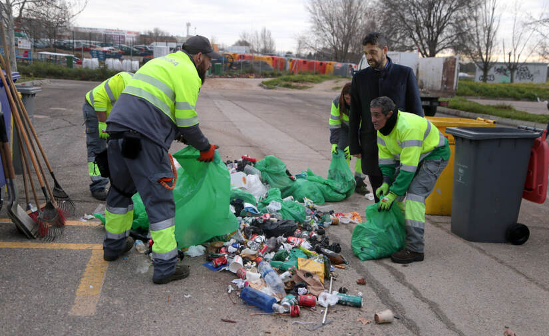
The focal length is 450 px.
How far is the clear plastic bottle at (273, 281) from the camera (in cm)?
335.5
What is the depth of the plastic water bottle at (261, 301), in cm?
312.5
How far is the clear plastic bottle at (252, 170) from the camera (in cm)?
590.2
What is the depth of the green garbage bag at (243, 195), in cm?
492.2
